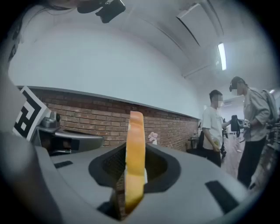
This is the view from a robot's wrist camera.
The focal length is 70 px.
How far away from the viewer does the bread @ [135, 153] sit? Approximately 2.8 inches
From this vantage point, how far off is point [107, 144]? Approximately 26.6 inches
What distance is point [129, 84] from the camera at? Approximately 30.7 inches
